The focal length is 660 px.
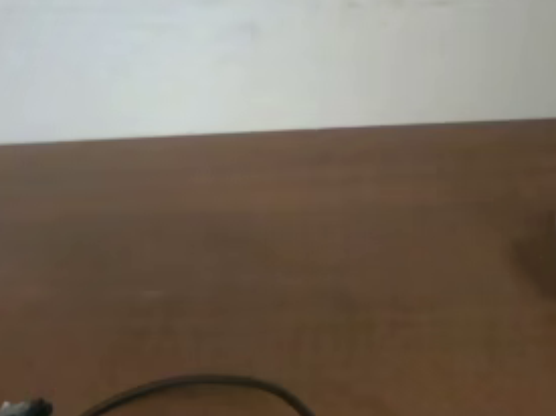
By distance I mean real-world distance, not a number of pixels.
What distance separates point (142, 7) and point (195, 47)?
5.5cm

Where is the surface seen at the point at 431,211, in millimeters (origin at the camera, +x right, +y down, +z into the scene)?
(115, 2, 478)

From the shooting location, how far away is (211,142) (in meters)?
0.631

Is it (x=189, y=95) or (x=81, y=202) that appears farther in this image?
(x=189, y=95)

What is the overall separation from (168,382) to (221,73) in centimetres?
33.8

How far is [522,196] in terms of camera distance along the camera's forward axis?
48.1 cm

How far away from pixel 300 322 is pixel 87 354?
0.390 ft

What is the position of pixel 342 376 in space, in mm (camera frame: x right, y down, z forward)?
(35, 88, 342)

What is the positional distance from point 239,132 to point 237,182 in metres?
0.104

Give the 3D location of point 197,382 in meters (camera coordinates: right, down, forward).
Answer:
(-0.041, 0.091, 0.353)

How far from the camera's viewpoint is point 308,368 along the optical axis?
13.80 inches

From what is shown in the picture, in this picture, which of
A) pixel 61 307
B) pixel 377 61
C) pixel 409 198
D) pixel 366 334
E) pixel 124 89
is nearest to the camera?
pixel 366 334

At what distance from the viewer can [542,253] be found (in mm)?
413

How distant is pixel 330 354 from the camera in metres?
0.357

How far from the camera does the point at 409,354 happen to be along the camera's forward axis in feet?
1.145

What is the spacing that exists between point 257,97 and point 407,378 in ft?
1.170

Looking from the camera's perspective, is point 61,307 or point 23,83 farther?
point 23,83

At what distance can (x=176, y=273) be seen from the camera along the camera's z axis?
0.446m

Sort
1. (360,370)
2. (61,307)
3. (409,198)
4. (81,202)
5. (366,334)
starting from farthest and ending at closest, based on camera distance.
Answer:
(81,202)
(409,198)
(61,307)
(366,334)
(360,370)

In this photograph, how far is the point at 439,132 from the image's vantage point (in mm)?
598

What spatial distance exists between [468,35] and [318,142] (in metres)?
0.167

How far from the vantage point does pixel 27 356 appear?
391 mm

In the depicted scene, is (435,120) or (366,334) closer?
(366,334)
